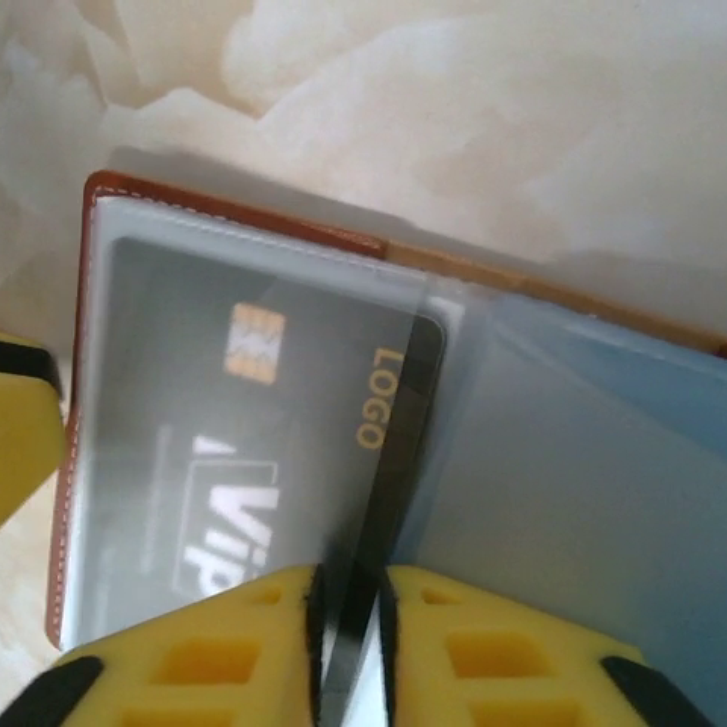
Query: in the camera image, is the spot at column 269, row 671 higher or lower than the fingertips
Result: Lower.
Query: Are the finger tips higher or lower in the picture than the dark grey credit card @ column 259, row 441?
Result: Lower.
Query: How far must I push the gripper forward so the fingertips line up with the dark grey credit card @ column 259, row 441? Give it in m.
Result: 0.013 m.
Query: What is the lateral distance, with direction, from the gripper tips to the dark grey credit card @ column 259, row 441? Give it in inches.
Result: 0.6 in left.
